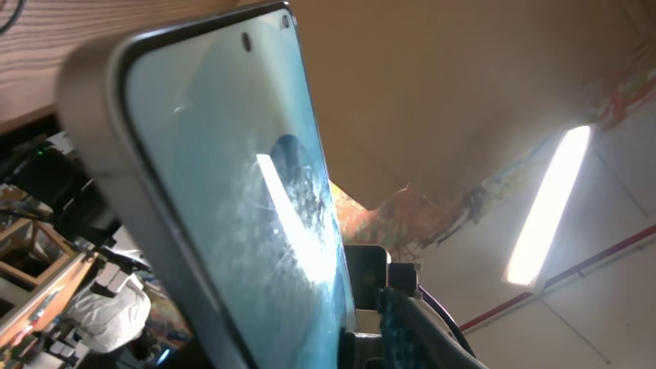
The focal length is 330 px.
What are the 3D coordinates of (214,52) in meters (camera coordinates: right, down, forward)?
(-0.021, -0.024, 0.060)

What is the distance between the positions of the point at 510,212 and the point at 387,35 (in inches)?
88.97

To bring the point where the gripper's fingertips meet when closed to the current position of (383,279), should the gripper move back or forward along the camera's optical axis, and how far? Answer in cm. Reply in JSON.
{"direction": "forward", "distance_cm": 12.7}

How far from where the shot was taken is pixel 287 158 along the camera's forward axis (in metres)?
0.088

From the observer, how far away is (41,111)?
0.415 m

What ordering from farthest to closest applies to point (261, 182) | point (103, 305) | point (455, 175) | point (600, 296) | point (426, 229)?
point (426, 229) > point (600, 296) > point (103, 305) > point (455, 175) > point (261, 182)

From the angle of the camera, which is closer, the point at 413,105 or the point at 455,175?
the point at 413,105

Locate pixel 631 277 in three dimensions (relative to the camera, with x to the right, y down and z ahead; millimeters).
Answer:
(1919, 581, 2079)

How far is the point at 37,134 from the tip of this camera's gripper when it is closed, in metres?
0.500

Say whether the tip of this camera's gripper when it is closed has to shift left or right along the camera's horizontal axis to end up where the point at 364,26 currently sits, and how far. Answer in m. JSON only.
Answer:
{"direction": "right", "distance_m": 0.083}

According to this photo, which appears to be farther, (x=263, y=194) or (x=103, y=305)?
(x=103, y=305)

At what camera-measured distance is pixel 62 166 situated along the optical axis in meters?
0.415

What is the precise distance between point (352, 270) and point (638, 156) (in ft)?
8.940

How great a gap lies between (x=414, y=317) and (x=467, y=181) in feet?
3.036

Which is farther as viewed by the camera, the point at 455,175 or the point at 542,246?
the point at 542,246

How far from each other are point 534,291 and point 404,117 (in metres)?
1.884

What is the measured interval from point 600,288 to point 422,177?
2.006 metres

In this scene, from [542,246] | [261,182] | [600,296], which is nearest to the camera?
[261,182]

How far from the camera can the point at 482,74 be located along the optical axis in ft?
2.525

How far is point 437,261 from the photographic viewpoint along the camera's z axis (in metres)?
2.733

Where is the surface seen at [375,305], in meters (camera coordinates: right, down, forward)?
(0.031, 0.079, 0.217)

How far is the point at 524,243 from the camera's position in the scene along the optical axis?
6.119 feet

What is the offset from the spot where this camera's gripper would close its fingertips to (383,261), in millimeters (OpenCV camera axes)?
(39, 18, 131)

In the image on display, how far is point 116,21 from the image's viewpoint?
412mm

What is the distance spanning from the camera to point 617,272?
2102 mm

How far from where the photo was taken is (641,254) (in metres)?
2.088

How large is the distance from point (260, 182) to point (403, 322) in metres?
0.045
